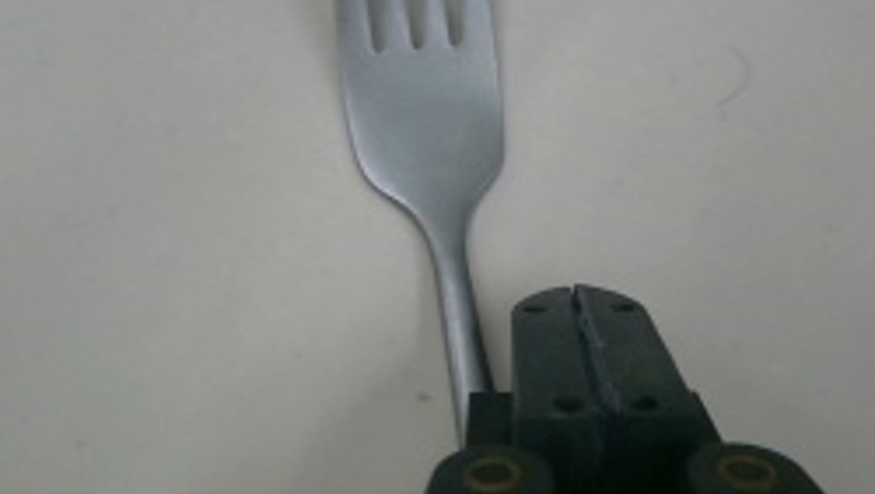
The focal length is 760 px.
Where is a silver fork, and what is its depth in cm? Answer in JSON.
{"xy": [421, 78], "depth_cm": 11.8}
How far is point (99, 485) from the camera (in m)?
0.101
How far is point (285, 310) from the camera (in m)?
0.109
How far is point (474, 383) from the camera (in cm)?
10.6
